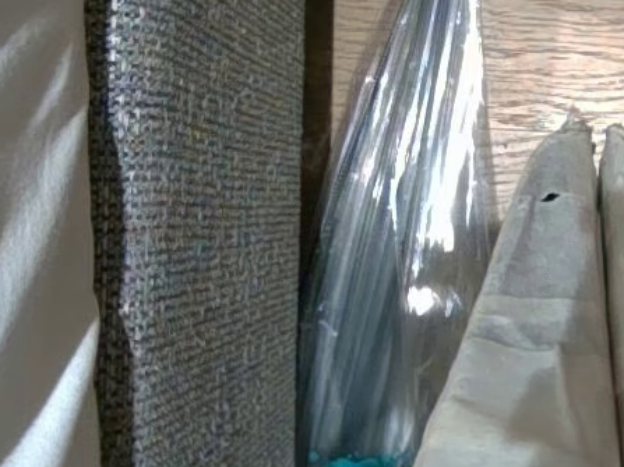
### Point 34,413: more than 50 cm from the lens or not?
no

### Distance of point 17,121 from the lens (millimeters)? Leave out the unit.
244

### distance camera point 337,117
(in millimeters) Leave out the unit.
595

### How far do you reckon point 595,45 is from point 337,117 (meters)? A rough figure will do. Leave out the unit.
0.17

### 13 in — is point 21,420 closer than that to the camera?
yes

